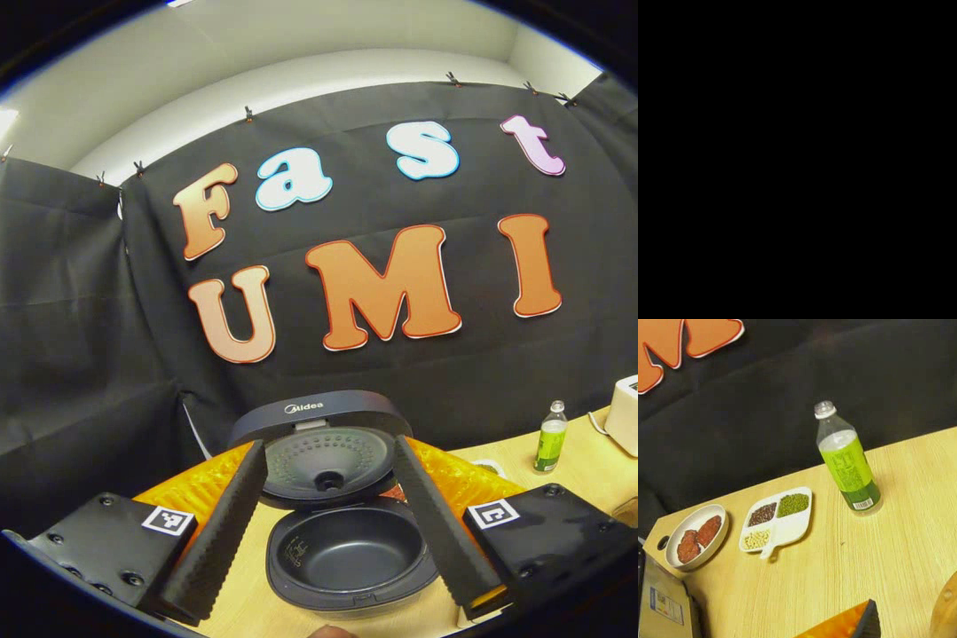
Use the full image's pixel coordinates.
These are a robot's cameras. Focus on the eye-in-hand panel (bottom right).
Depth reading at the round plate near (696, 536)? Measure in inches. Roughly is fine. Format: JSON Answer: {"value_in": 26}
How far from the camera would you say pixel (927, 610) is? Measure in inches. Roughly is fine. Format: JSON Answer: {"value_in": 11}
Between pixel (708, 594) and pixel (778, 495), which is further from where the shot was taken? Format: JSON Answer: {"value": "pixel (778, 495)"}
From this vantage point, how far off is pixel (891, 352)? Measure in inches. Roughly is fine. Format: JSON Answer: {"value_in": 20}
